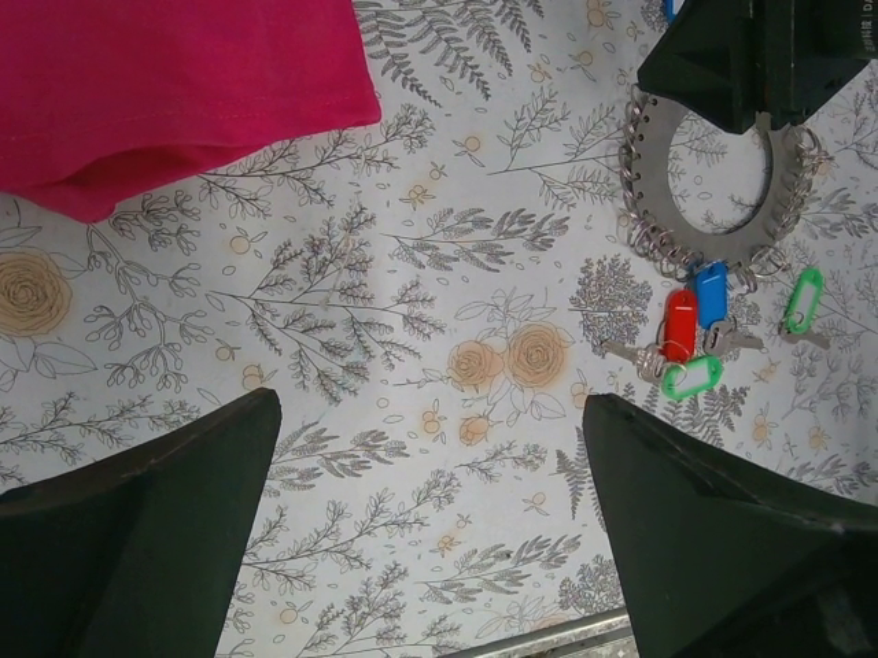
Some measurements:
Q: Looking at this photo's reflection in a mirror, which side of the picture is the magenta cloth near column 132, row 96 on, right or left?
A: right
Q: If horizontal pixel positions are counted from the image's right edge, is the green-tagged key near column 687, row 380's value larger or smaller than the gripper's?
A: smaller
